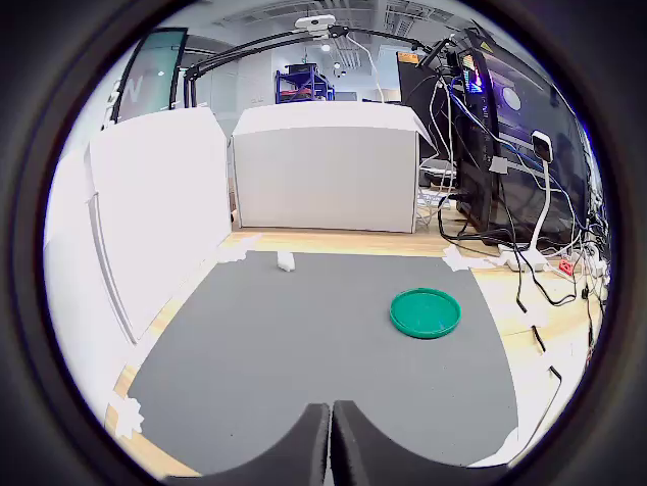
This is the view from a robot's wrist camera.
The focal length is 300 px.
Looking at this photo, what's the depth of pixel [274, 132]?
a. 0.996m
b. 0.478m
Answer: b
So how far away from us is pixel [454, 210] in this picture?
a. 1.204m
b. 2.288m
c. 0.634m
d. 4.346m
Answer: c
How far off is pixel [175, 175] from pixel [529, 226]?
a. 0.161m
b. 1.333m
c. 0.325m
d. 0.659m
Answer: d
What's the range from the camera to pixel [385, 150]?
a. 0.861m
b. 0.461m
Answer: b
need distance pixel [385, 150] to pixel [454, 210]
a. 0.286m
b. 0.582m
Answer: a
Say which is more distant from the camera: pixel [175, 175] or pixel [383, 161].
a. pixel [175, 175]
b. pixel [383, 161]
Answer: b
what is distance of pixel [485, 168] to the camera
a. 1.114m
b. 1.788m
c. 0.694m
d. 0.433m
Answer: d
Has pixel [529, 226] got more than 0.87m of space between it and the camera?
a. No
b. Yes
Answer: a
